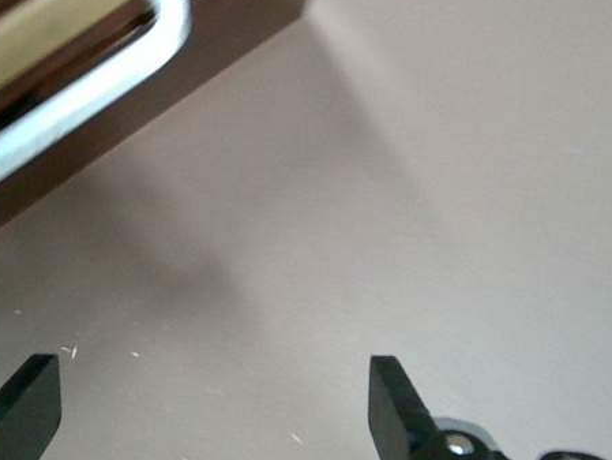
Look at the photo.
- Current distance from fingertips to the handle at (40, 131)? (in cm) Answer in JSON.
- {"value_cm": 9.5}
